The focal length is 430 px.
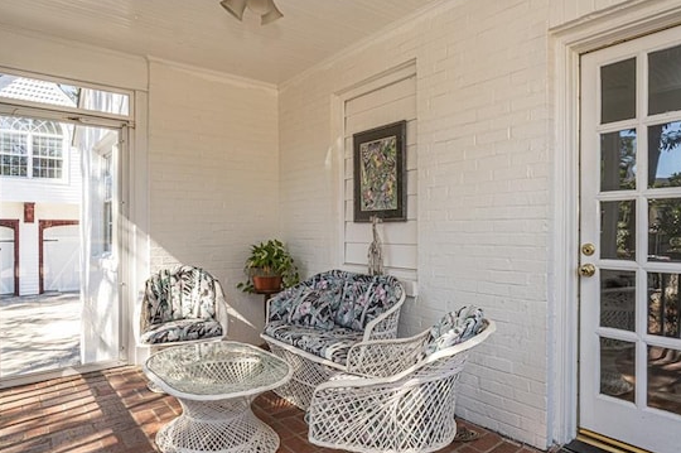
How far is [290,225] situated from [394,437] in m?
3.09

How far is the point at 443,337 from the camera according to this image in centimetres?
176

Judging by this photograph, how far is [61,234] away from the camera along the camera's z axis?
3.78 metres

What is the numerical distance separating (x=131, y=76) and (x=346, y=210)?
7.34 feet

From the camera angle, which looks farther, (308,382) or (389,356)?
(308,382)

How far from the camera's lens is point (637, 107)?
216cm

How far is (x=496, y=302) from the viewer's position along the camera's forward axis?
257 cm

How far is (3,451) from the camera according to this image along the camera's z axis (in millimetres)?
2424

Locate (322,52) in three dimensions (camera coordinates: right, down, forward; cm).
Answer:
(-16, -153, 386)

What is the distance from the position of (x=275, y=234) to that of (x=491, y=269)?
8.75ft

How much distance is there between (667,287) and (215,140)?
382cm

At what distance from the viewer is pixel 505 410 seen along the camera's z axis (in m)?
2.51

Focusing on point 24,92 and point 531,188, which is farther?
point 24,92

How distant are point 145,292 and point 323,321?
4.78 ft

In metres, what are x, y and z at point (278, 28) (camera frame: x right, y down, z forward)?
(-0.48, -1.52, 3.40)

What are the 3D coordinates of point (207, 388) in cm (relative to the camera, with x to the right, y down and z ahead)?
(-70, 85, 229)

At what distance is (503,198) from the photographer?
2.53m

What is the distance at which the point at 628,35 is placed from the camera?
2177mm

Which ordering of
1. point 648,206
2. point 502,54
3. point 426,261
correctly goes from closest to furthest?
1. point 648,206
2. point 502,54
3. point 426,261

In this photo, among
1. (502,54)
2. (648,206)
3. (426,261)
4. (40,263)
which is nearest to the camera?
(648,206)

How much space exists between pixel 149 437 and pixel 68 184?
2376 millimetres

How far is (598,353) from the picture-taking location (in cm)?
229

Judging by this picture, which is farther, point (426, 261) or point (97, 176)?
point (97, 176)
